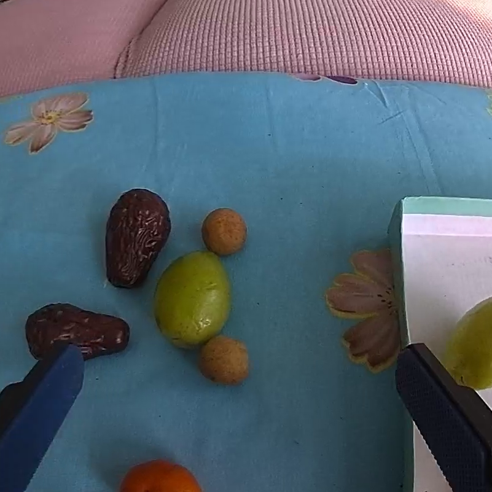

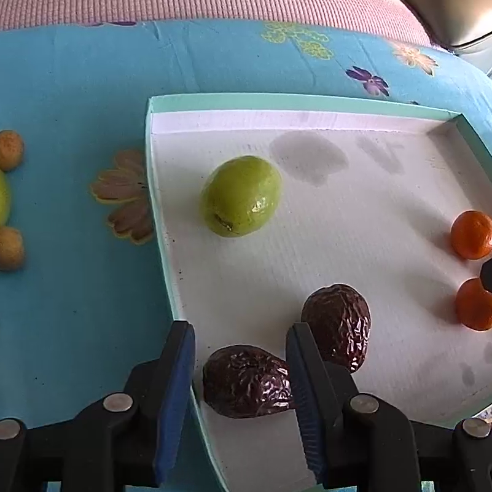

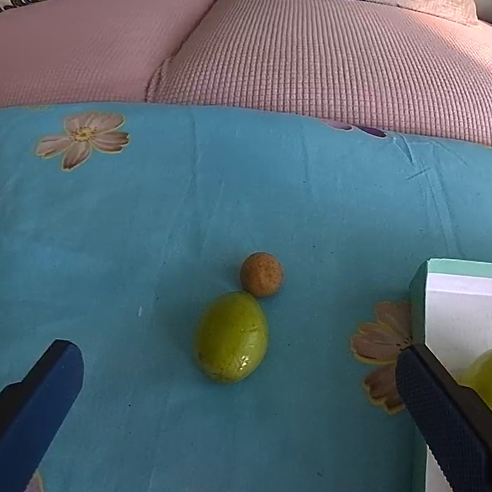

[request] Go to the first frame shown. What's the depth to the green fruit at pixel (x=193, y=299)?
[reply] From where the picture was taken, the green fruit at pixel (x=193, y=299) is about 17.2 cm away.
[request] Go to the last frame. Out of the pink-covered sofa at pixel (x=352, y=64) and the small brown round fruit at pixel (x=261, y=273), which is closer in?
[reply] Depth-wise, of the pink-covered sofa at pixel (x=352, y=64) and the small brown round fruit at pixel (x=261, y=273), the nearer is the small brown round fruit.
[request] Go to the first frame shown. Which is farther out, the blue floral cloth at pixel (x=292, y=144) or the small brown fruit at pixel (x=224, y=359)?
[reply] Comparing the blue floral cloth at pixel (x=292, y=144) with the small brown fruit at pixel (x=224, y=359), the object at greater depth is the blue floral cloth.
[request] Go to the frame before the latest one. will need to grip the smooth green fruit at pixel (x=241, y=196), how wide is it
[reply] Edge to edge, the smooth green fruit at pixel (x=241, y=196) spans 3.9 cm.
